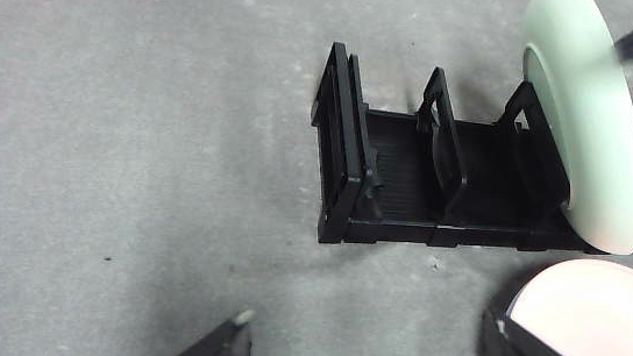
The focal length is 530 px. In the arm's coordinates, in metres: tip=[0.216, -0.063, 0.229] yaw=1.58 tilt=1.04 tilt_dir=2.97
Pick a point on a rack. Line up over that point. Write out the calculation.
Rack: at (453, 169)
Spot straight below the gripper: below the image
Offset right in the image: about 0.098 m
Offset up in the image: about 0.182 m
Image right, in the arm's axes = (cos(yaw), sin(yaw)) = (cos(1.58), sin(1.58)) = (-0.009, 1.000)
Image up, in the arm's axes = (-sin(yaw), cos(yaw)) = (-1.000, -0.009)
Move = offset right * image right + offset up * image up = 0.098 * (-0.009, 1.000) + 0.182 * (-1.000, -0.009) = (-0.183, 0.096) m
New position = tip + move = (0.216, -0.063) + (-0.183, 0.096) = (0.033, 0.033) m
Length of the move = sqrt((-0.183)^2 + 0.096^2) = 0.207 m
Lined up already (within 0.02 m)? 0.207 >= 0.02, so no
